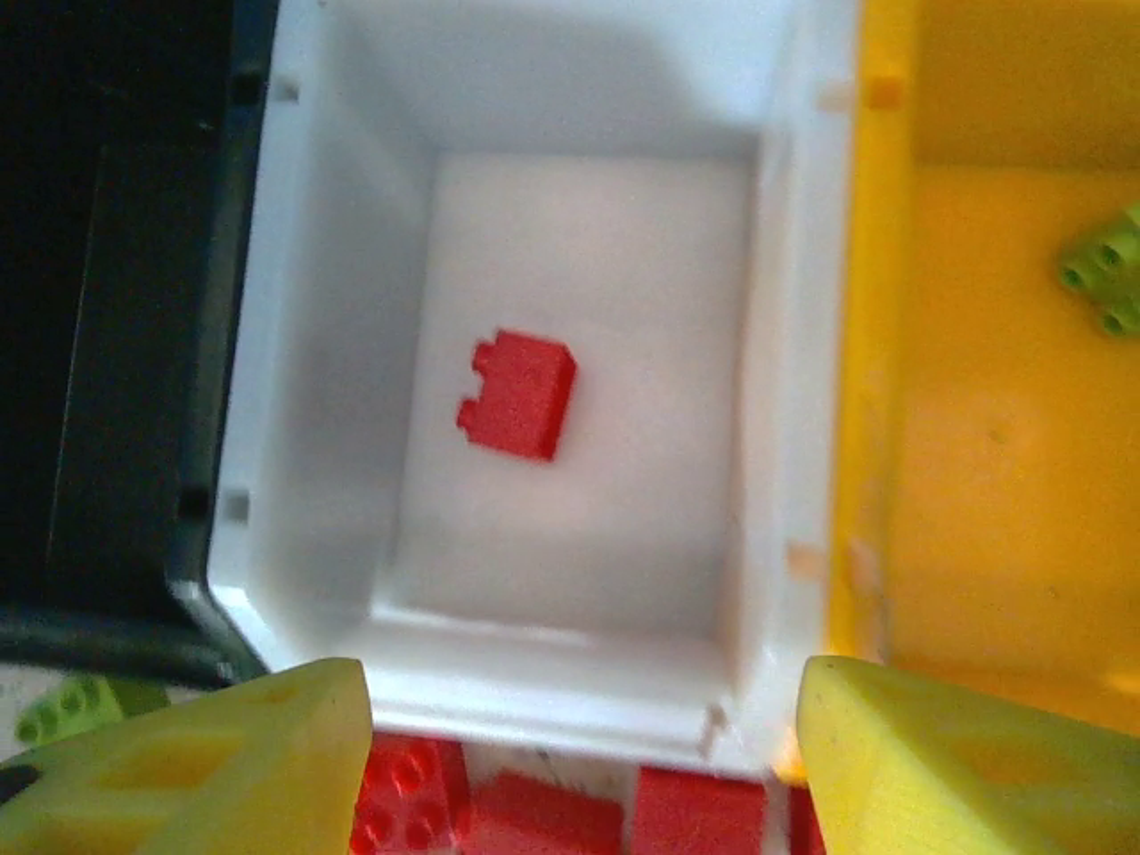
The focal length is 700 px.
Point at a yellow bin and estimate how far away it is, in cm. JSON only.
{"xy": [998, 464], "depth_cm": 19.4}
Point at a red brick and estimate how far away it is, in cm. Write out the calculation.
Location: (519, 398)
Opposite edges: (501, 451), (532, 337)
Size in the image = √((532 - 501)² + (451 - 337)²) = 118 px
Physical size ≈ 3.1 cm
Depth = focal length × physical size / size in the image = 700 × 3.1 / 118 = 18.4 cm
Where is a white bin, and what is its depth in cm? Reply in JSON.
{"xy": [341, 357], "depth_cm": 16.7}
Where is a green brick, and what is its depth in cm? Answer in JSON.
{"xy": [1108, 268], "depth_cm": 17.7}
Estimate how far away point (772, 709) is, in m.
0.142
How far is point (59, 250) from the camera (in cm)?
22.4
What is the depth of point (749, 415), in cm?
17.0
